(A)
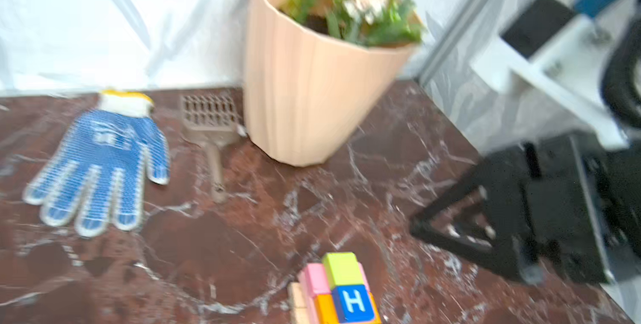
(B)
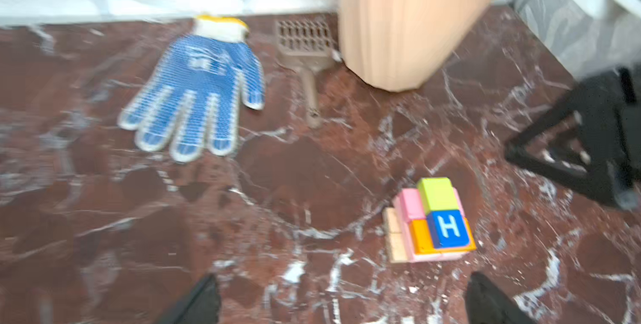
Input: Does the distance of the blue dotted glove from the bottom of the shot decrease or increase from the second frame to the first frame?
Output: decrease
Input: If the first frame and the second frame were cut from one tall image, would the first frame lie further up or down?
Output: up
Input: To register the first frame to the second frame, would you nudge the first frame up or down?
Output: up
